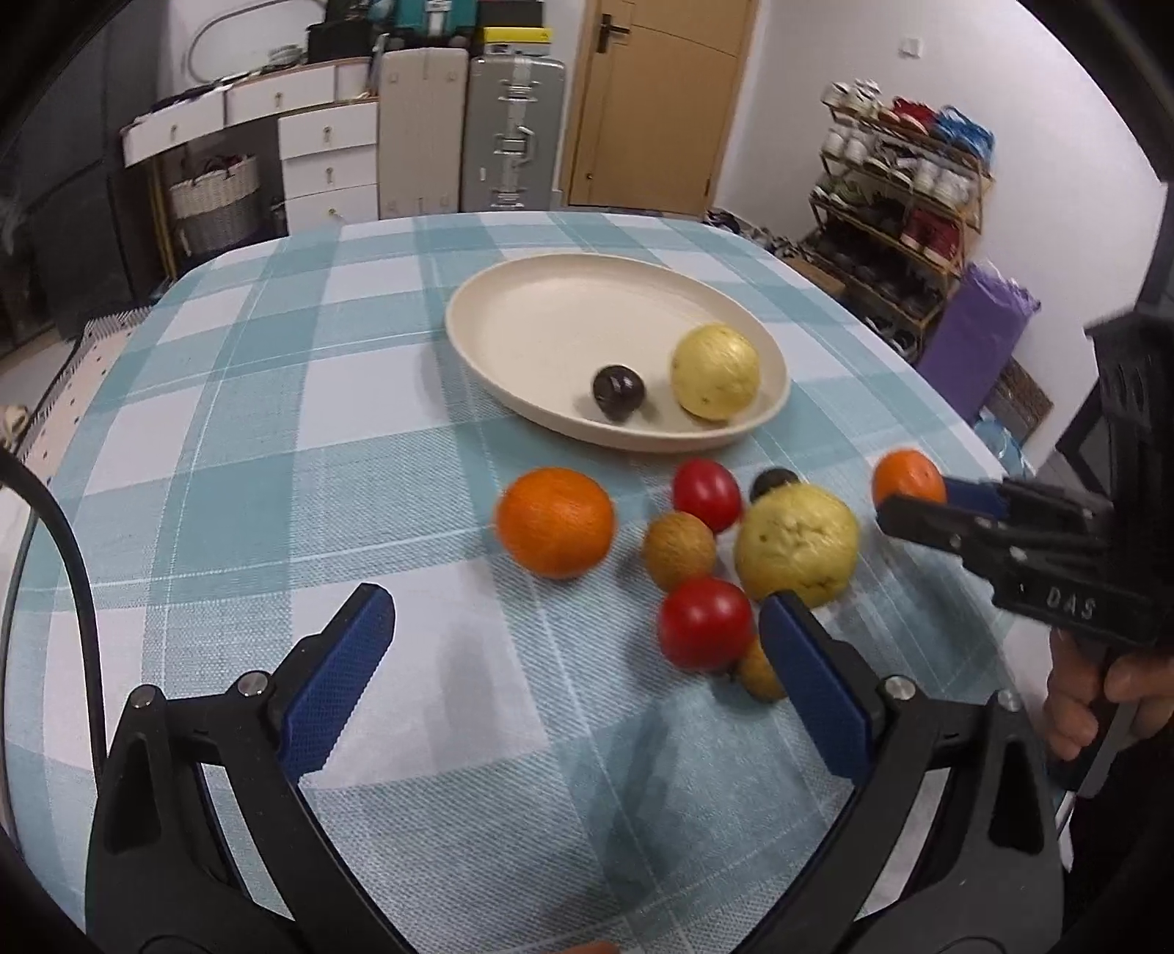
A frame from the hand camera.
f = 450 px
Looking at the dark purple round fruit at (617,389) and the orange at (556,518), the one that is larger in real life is the orange.
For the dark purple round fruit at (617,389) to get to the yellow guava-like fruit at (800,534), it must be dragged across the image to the right.
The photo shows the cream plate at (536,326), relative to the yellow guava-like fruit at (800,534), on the left.
